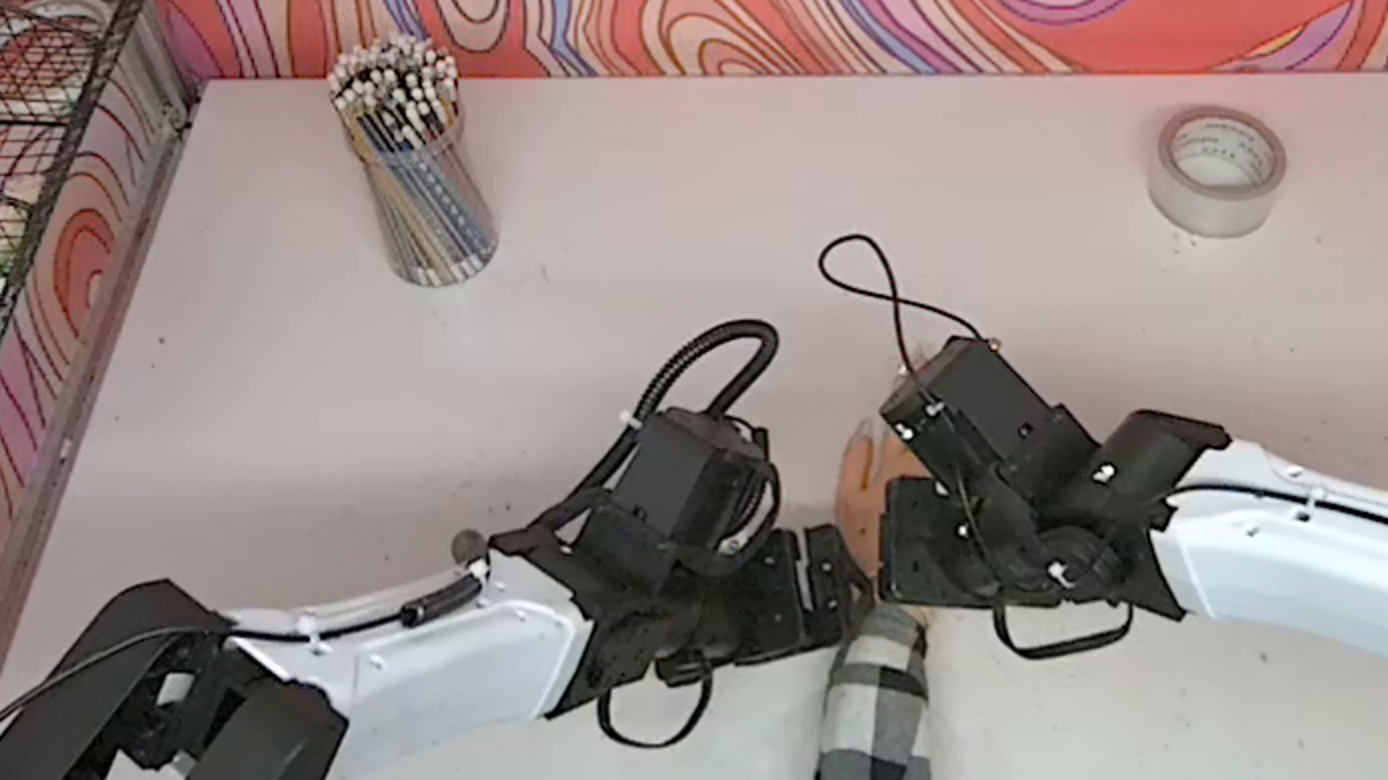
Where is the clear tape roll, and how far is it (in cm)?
(1217, 171), 116.2 cm
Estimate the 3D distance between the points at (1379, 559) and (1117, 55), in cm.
75.8
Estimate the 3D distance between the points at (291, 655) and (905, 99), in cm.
83.5
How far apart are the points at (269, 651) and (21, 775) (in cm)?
8.0
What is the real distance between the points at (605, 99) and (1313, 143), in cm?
59.2
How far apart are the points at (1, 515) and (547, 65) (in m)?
0.533
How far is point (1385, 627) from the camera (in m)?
0.539
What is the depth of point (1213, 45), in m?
1.248
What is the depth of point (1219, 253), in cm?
112.6
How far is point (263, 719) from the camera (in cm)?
46.1
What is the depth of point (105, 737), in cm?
46.5
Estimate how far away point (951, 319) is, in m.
0.801
